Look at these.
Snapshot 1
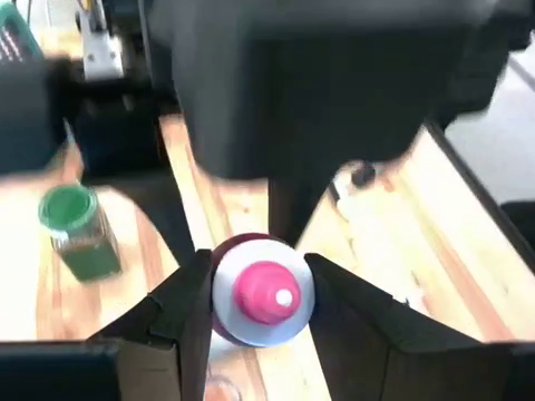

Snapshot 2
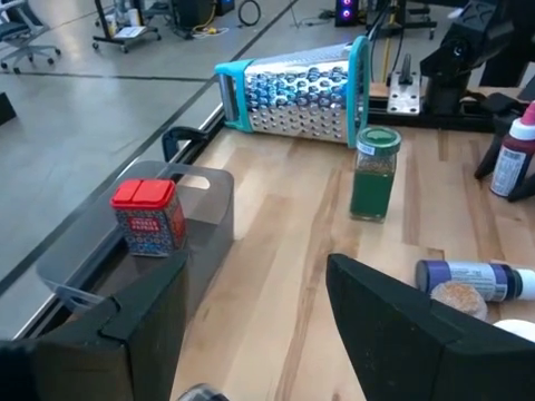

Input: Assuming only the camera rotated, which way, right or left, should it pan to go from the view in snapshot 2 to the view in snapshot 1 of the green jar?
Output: right
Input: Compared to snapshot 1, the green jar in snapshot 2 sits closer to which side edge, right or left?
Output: right
